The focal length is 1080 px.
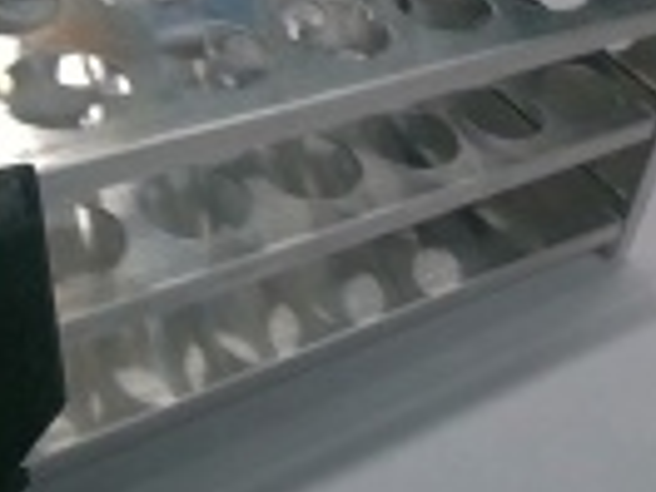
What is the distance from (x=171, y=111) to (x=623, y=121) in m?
0.107

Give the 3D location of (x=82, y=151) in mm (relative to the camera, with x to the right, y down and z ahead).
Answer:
(-33, -13, 152)

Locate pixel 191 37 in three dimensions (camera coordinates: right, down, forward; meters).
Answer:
(-0.021, -0.033, 0.174)

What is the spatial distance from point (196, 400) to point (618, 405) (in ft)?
0.293

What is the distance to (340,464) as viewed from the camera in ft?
0.680

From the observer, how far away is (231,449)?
0.207 metres

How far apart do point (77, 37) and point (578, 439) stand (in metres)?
0.124

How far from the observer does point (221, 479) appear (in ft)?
0.663

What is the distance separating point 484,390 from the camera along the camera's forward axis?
225 mm

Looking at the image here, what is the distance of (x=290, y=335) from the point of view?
204 millimetres

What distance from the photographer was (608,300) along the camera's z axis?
249mm

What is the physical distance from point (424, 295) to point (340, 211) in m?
0.035

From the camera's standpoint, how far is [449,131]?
205 millimetres

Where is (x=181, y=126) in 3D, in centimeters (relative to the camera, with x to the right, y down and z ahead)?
(-2.0, -1.7, 15.9)

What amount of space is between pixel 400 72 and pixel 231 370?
63 millimetres

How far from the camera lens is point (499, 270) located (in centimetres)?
22.9

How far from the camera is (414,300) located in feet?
0.717
